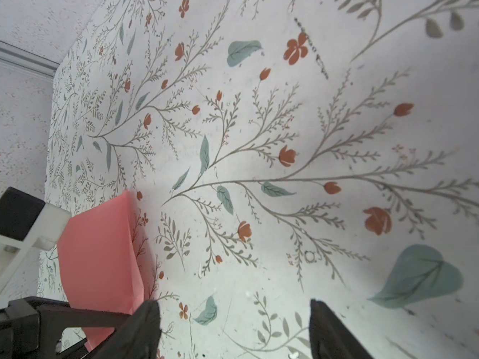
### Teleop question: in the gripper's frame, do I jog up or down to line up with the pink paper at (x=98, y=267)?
To aim directly at the pink paper at (x=98, y=267), the end effector must shift, in its own frame, down.

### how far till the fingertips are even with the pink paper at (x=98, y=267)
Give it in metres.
The remaining forward travel before the fingers are even with the pink paper is 0.104 m.

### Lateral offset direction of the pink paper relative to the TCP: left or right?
To grasp the pink paper, the jaws have to slide left.

